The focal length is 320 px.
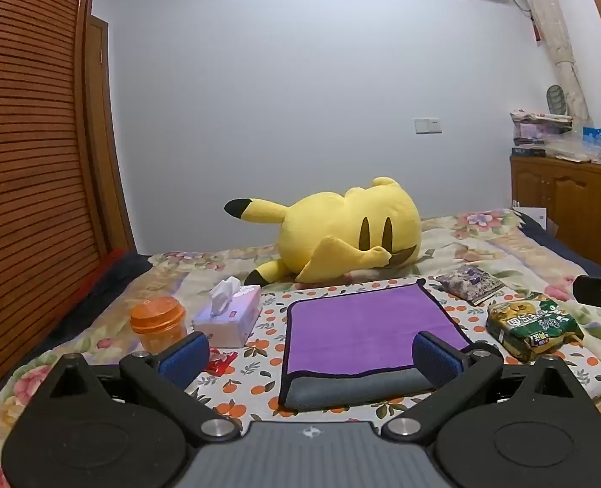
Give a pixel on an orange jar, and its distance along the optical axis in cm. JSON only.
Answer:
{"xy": [156, 322], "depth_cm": 37.6}

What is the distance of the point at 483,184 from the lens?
178.7 centimetres

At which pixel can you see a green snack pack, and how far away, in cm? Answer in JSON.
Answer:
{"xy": [530, 327], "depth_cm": 36.8}

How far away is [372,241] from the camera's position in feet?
2.59

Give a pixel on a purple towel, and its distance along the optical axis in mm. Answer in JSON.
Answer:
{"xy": [364, 327], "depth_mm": 531}

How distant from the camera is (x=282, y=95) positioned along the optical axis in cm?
171.9

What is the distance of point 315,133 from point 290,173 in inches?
10.82

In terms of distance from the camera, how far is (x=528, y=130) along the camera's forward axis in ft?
4.89

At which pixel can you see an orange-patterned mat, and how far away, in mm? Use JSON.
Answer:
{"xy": [267, 366], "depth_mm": 468}

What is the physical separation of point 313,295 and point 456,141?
1.58m

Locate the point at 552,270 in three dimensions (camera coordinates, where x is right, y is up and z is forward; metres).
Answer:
(0.663, -0.061, 0.635)

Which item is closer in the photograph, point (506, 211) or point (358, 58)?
point (506, 211)

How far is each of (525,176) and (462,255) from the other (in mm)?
1281

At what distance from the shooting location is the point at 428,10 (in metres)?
1.51

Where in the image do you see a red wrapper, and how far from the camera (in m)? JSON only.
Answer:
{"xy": [220, 360], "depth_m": 0.477}

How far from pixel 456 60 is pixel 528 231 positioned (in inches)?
52.41

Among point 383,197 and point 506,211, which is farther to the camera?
point 506,211

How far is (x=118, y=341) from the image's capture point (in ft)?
1.87

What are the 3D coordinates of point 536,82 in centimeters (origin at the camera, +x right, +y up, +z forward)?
(163.5, 118.0, 154.3)

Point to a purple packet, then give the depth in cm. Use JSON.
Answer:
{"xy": [470, 284], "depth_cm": 57.2}

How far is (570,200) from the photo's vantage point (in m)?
1.18

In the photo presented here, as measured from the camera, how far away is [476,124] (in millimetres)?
1690

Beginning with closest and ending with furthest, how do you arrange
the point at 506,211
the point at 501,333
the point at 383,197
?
the point at 501,333 < the point at 383,197 < the point at 506,211
